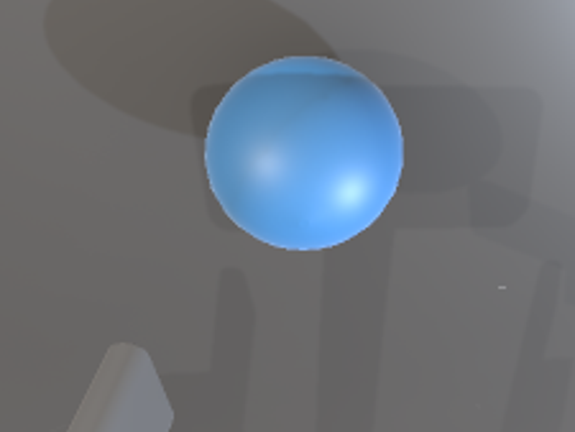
Can you tell how far the spot at (532, 213) is from the camera? Tell me briefly.
Answer:
Roughly 20.2 cm from the viewpoint.
From the viewpoint of this shot, is the spot at (445, 139) under 30 cm away? Yes or no?
Answer:
yes
From where this photo was taken, how far away is the ball located at (302, 152)? Tell me briefly.
Answer:
Roughly 13.9 cm from the viewpoint.
Give me the depth of the spot at (98, 254). Tell me briefly.
Answer:
Approximately 22.0 cm.
camera to the spot at (126, 308) distance pls
Tell me briefly.
Answer:
It's 23.8 cm away.
